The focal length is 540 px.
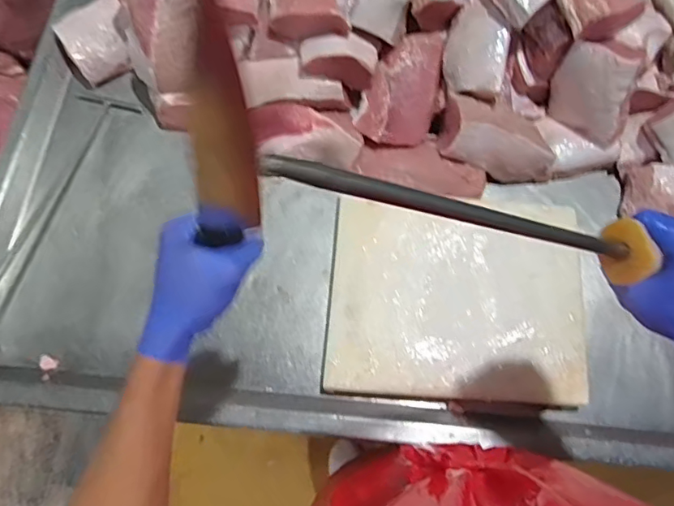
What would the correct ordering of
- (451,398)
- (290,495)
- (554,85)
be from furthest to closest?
(290,495) → (554,85) → (451,398)

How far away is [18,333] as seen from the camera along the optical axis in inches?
30.31

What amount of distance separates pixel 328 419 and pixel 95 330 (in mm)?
342

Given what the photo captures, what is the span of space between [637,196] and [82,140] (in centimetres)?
84.5

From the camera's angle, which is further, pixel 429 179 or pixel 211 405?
pixel 429 179

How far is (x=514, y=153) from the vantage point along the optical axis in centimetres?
77.5

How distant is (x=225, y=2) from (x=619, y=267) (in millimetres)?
627

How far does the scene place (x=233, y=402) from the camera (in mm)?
725

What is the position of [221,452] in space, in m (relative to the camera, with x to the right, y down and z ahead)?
(-0.278, 0.490, 1.358)

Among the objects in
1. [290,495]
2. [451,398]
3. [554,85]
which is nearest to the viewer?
[451,398]

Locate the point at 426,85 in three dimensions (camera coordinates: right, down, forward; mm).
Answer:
(134, -248, 786)

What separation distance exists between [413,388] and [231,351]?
254 mm

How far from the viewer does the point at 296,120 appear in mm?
781

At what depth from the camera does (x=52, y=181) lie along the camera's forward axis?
2.712 feet

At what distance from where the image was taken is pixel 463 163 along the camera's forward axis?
0.793m

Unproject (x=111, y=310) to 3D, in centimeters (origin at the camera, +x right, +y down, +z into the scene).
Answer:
(-31.1, 8.1, 79.0)

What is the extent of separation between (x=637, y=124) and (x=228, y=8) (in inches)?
24.43

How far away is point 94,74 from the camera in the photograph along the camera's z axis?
863mm

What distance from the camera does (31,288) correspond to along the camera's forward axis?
78.3 centimetres

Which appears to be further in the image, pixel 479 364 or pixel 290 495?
pixel 290 495

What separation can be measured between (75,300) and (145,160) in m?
0.226

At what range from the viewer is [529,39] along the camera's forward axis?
2.563 feet

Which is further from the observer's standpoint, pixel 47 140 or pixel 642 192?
pixel 47 140
